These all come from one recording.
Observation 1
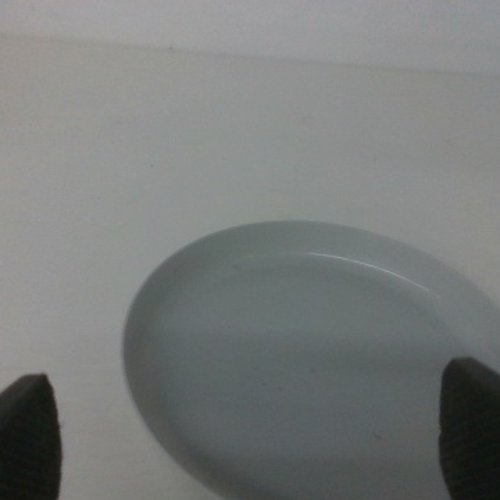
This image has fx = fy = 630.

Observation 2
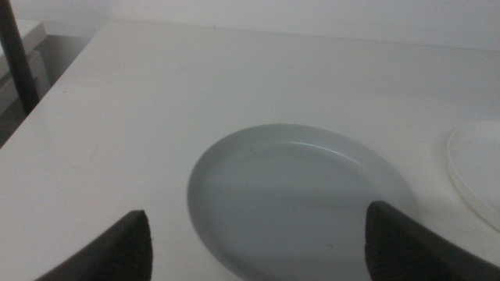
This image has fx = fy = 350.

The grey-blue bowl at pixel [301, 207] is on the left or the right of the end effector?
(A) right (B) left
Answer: (A) right
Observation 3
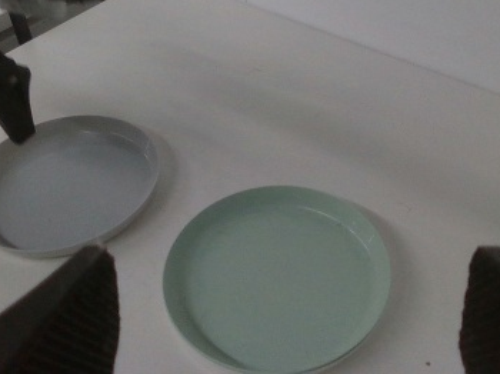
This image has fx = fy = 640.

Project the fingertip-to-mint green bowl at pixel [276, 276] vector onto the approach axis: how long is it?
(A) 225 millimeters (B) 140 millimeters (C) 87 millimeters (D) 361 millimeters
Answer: (D) 361 millimeters
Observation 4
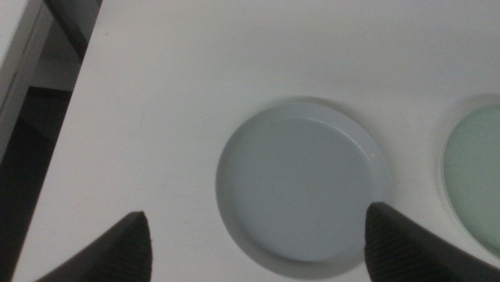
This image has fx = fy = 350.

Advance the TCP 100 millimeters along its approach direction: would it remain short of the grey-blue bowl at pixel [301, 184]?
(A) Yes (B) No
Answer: (A) Yes
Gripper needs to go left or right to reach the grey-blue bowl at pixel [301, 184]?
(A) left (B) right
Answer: (B) right
